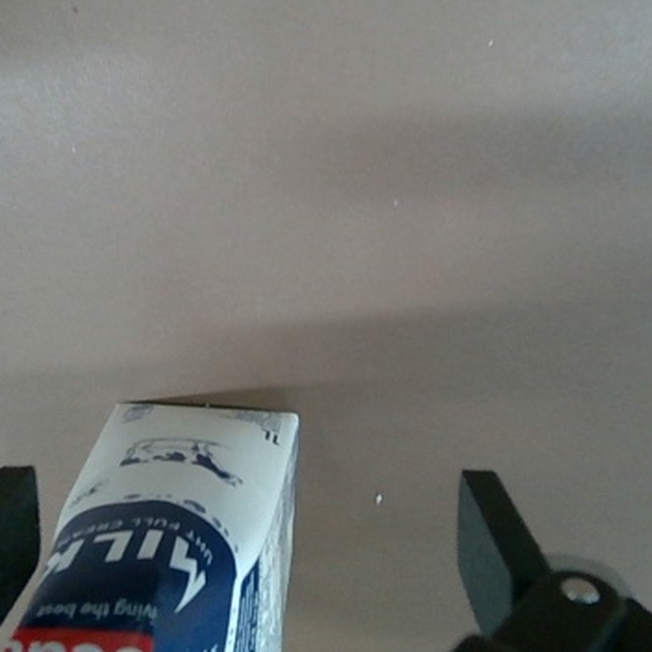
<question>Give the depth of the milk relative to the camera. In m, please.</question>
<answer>0.179</answer>
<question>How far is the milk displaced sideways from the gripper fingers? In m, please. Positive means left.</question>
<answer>+0.017</answer>
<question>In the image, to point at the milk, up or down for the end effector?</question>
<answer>down</answer>
